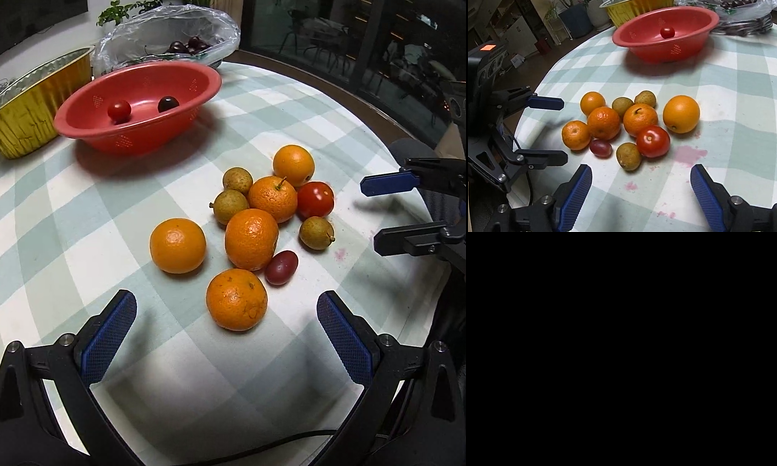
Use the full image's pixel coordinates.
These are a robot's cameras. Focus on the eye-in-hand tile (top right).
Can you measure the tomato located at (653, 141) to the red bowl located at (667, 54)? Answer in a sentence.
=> The tomato located at (653, 141) and the red bowl located at (667, 54) are 0.150 m apart.
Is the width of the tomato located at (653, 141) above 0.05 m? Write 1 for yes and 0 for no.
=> 0
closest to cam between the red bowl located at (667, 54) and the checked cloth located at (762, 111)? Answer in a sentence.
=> Of the red bowl located at (667, 54) and the checked cloth located at (762, 111), nearest the camera position is the checked cloth.
